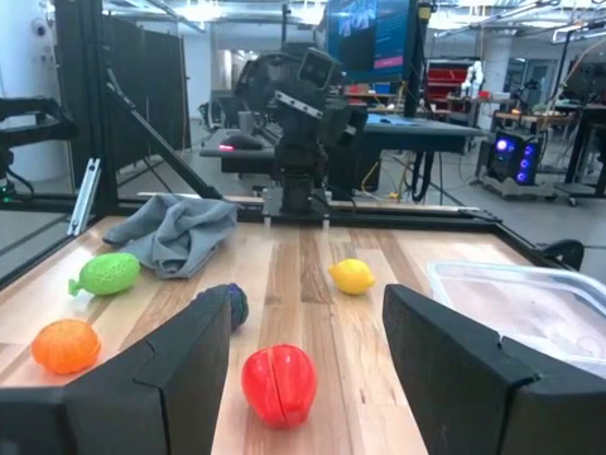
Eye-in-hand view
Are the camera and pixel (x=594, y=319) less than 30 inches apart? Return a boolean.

True

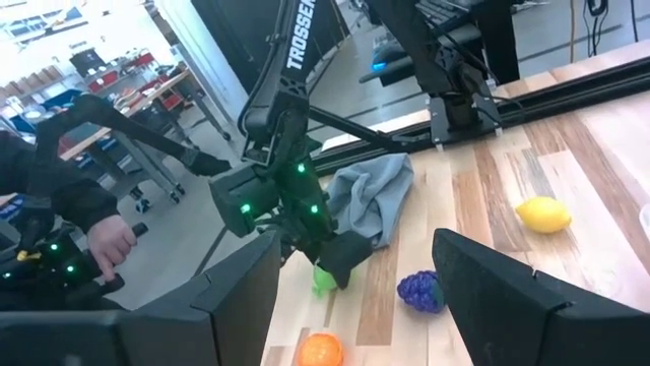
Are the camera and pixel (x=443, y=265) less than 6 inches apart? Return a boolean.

True

